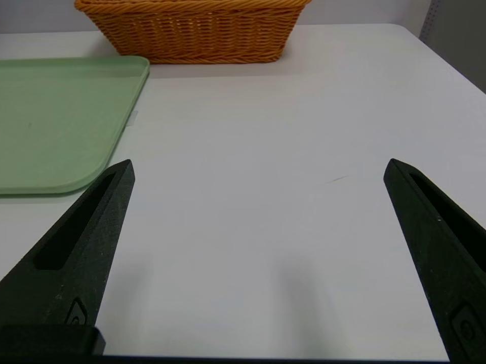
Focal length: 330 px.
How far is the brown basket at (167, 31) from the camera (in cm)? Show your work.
Real size ≈ 24.1 cm
Edge pixels: (102, 31), (290, 31)
Size in the image = 290 - 102 = 188 px
Depth = focal length * real size / size in the image = 330 * 24.1 / 188 = 42.3 cm
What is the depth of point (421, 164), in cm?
27.9
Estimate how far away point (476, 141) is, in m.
0.297
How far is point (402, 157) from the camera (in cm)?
28.5
